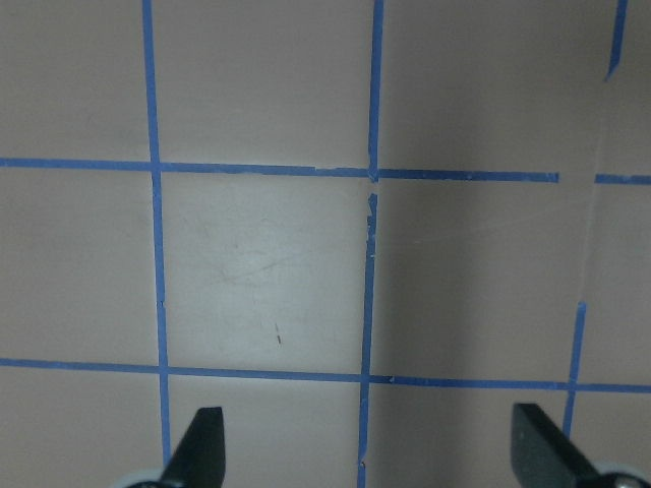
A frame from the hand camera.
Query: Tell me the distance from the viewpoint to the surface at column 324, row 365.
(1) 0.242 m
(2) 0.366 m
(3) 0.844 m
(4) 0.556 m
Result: (4) 0.556 m
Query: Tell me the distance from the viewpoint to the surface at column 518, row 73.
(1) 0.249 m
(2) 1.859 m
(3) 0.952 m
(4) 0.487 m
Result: (4) 0.487 m
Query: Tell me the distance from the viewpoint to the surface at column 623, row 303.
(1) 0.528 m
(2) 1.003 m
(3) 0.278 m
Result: (1) 0.528 m
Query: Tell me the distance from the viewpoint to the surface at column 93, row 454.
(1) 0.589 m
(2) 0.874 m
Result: (1) 0.589 m
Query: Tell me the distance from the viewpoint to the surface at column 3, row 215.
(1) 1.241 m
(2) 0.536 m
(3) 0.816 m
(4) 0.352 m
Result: (2) 0.536 m
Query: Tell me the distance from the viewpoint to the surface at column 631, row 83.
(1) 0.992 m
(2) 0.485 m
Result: (2) 0.485 m
